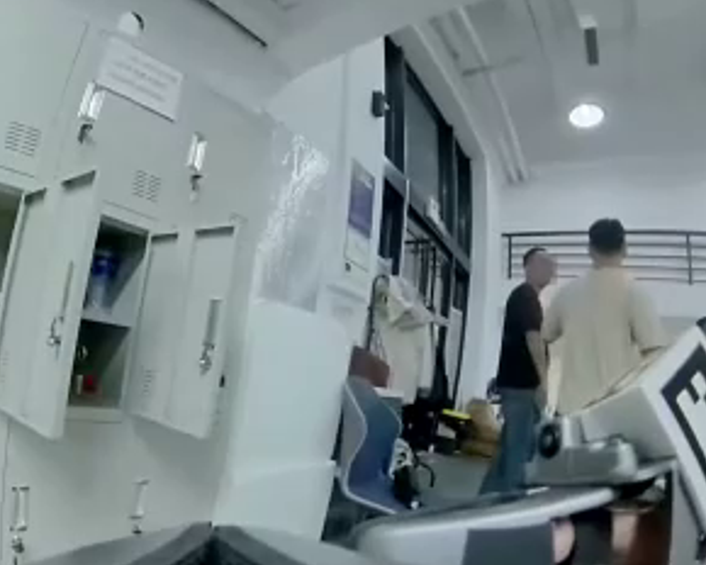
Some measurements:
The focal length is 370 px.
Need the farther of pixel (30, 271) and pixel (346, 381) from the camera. Pixel (346, 381).
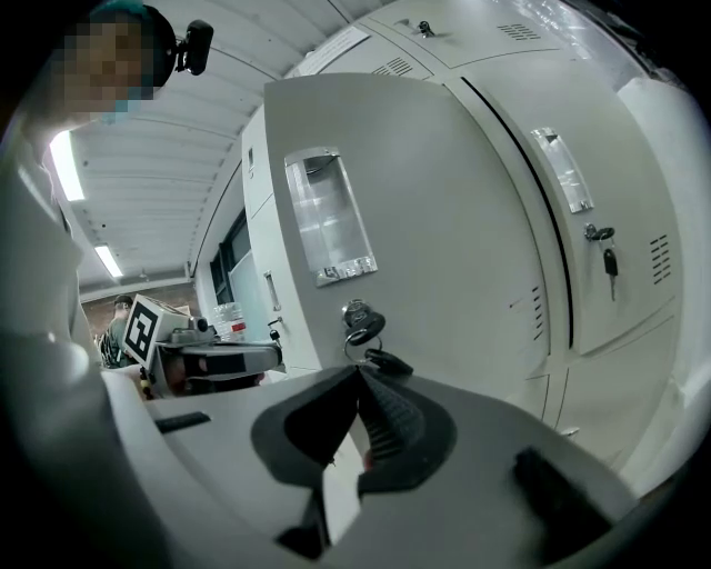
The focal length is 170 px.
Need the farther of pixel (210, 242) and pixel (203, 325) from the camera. Pixel (210, 242).
